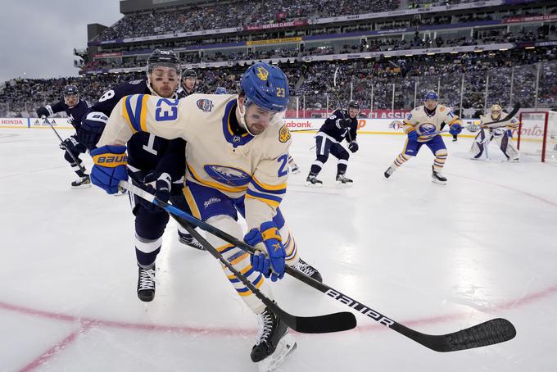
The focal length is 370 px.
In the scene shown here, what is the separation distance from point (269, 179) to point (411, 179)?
4.22m

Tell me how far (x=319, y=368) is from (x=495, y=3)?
2694cm

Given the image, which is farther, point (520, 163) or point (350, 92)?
point (350, 92)

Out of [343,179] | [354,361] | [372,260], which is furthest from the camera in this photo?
[343,179]

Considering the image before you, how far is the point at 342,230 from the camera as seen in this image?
3.07 meters

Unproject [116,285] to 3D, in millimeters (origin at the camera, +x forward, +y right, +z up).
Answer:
(2088, -905, -557)

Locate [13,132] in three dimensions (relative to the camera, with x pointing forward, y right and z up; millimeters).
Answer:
(13992, -9931, 2011)

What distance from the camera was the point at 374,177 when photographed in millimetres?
5488

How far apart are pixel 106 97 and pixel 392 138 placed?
10.4m

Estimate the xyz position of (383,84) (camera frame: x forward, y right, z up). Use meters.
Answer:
(12.23, 3.45, 3.32)

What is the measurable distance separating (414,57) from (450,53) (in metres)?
2.21

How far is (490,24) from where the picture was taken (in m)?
22.8

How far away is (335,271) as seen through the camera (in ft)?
7.52

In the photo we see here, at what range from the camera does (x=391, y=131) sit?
12117 millimetres

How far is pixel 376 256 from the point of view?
2537 millimetres

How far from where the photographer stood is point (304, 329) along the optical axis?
143 cm

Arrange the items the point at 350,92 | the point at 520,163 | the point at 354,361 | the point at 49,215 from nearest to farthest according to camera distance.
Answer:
the point at 354,361 < the point at 49,215 < the point at 520,163 < the point at 350,92

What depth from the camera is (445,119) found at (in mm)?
5156

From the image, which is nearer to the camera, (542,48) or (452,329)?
(452,329)

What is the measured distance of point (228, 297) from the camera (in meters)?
1.96

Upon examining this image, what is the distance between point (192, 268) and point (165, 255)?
32cm

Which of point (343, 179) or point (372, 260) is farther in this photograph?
point (343, 179)

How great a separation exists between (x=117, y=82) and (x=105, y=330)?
1289 inches
